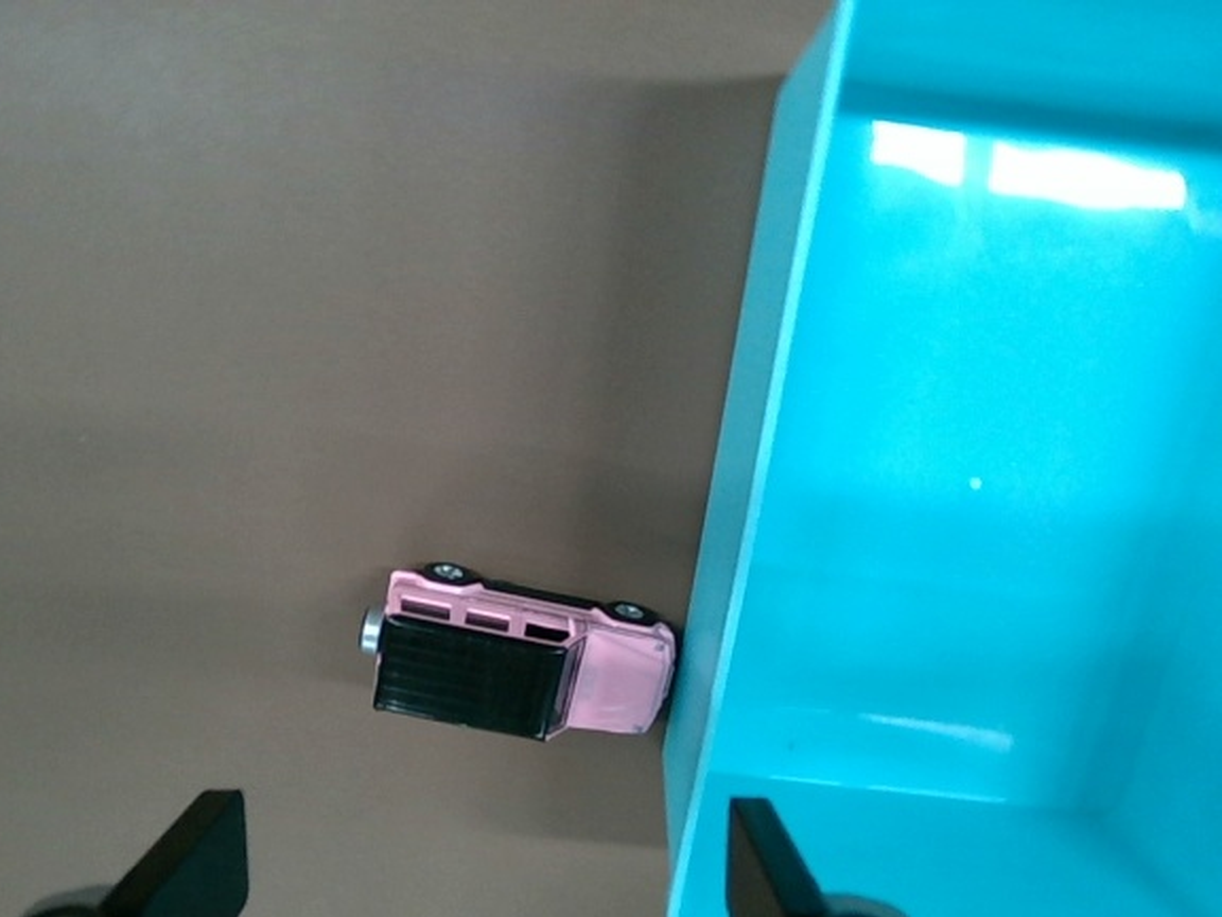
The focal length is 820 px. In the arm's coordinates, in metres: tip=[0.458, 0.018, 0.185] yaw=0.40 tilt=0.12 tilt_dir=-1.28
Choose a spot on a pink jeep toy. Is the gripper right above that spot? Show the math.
Pink jeep toy: at (516, 665)
Where the gripper would land: (522, 556)
Offset right in the image ≈ -0.001 m
Offset up in the image ≈ -0.030 m
Image right, in the arm's axes = (cos(yaw), sin(yaw)) = (cos(0.40), sin(0.40)) = (0.921, 0.389)
Image up, in the arm's axes = (-sin(yaw), cos(yaw)) = (-0.389, 0.921)
Move = offset right * image right + offset up * image up = -0.001 * (0.921, 0.389) + (-0.030) * (-0.389, 0.921) = (0.011, -0.028) m
New position = tip + move = (0.458, 0.018) + (0.011, -0.028) = (0.469, -0.010) m
Distance to move = sqrt(0.011^2 + (-0.028)^2) = 0.030 m
Lined up (within 0.02 m)? 0.030 >= 0.02, so no
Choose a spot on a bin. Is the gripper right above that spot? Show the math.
Bin: at (968, 531)
Where the gripper would land: (522, 556)
Offset right in the image ≈ 0.186 m
Offset up in the image ≈ 0.007 m
Image right, in the arm's axes = (cos(yaw), sin(yaw)) = (cos(0.40), sin(0.40)) = (0.921, 0.389)
Image up, in the arm's axes = (-sin(yaw), cos(yaw)) = (-0.389, 0.921)
Move = offset right * image right + offset up * image up = 0.186 * (0.921, 0.389) + 0.007 * (-0.389, 0.921) = (0.169, 0.079) m
New position = tip + move = (0.458, 0.018) + (0.169, 0.079) = (0.627, 0.097) m
Distance to move = sqrt(0.169^2 + 0.079^2) = 0.187 m
Lined up (within 0.02 m)? 0.187 >= 0.02, so no
